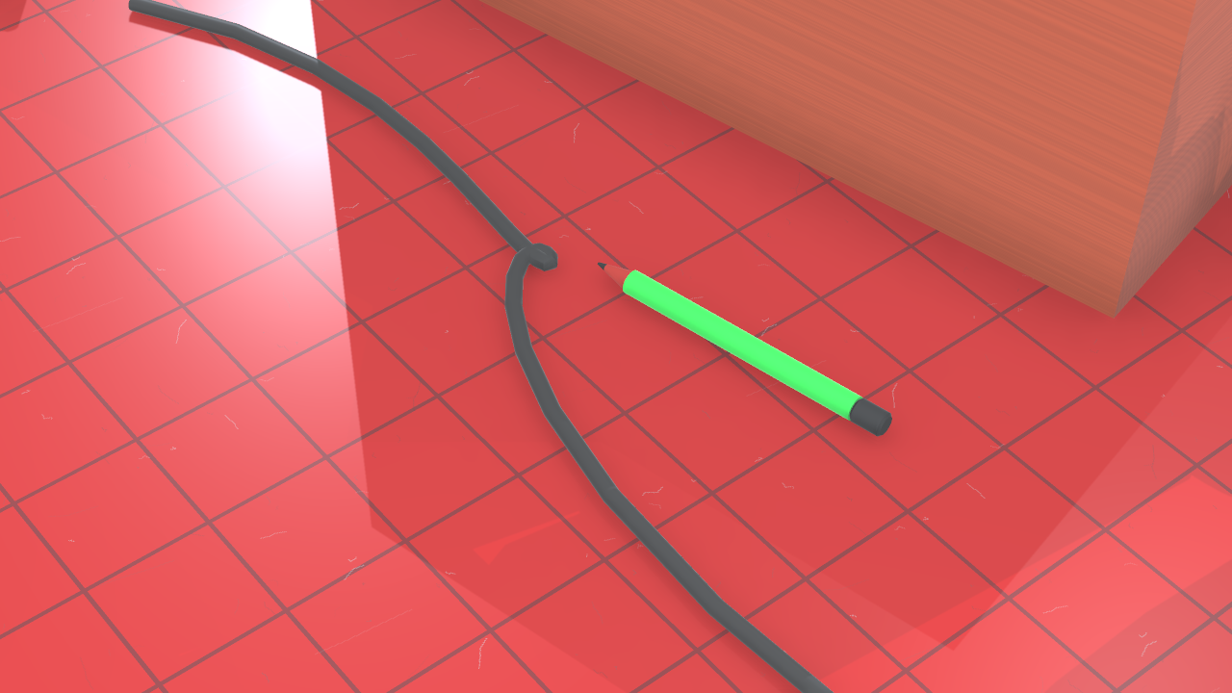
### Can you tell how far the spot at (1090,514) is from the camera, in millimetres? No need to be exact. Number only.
720

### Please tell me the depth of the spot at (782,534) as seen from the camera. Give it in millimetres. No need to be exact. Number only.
711

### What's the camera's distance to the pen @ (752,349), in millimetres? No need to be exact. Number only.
759

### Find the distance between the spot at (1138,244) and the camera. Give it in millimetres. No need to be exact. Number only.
766

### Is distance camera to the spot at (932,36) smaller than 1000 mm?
Yep

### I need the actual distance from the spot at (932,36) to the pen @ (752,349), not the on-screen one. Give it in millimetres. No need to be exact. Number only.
126

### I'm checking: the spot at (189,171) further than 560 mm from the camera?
Yep

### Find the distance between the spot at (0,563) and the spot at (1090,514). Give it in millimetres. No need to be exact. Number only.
353

